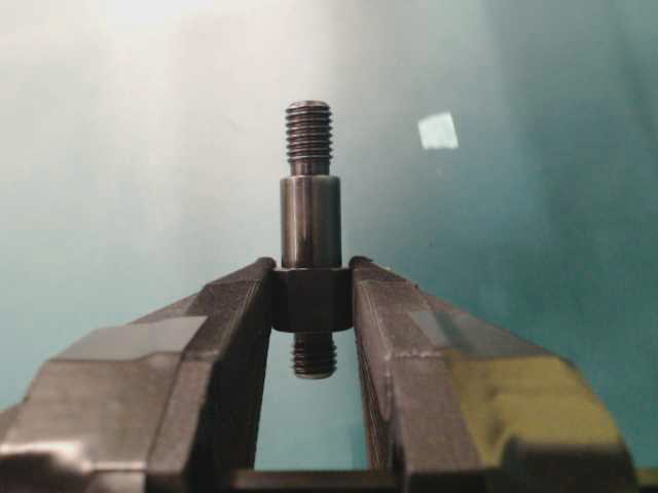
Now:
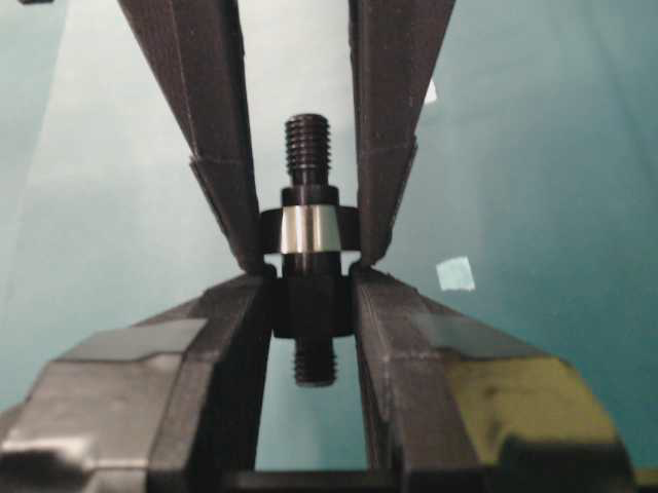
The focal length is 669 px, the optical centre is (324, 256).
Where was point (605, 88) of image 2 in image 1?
out of view
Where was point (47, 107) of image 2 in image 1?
out of view
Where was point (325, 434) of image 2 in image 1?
hidden
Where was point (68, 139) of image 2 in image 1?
[27, 0]
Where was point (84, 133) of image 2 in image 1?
out of view
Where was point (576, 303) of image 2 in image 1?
[561, 159]
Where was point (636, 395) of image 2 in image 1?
[618, 250]
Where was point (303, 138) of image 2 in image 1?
moved
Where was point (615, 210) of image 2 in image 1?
[606, 63]
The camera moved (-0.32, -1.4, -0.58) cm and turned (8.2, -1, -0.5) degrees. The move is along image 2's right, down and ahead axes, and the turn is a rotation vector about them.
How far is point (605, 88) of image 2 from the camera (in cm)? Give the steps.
In image 1: out of view, so can't triangulate
Depth by eye ≈ 24.6 cm
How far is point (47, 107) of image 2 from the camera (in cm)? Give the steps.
In image 1: out of view, so can't triangulate
Depth by eye ≈ 30.3 cm
